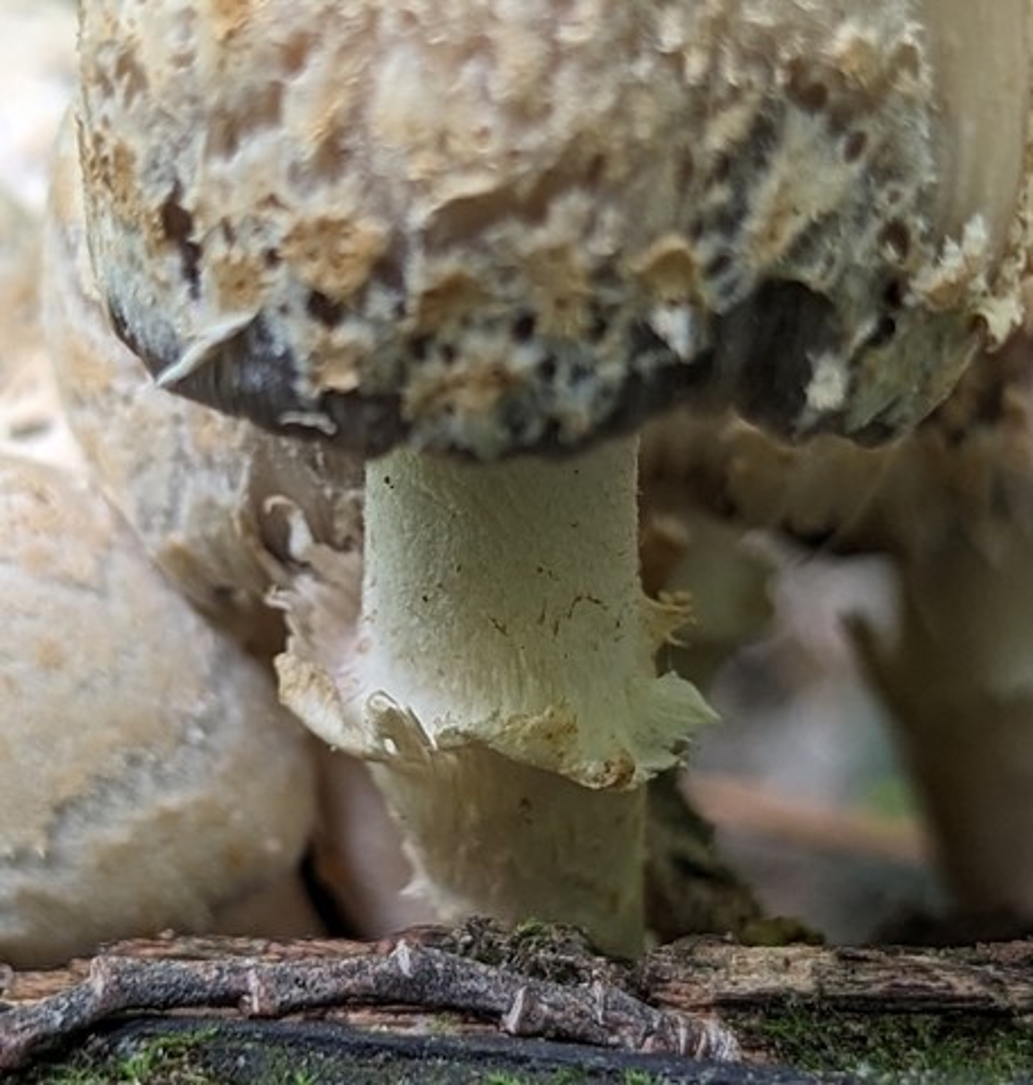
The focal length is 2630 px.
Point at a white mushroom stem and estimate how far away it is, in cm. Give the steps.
Pixel: (511, 686)
Edge pixels: (480, 464), (548, 916)
Apparent size = √((548 − 480)² + (916 − 464)²) = 457 px
Real size ≈ 3.7 cm
Depth = focal length × real size / apparent size = 2630 × 3.7 / 457 = 21.3 cm
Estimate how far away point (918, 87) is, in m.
0.182
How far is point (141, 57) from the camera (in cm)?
18.4
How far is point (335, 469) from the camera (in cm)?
23.5
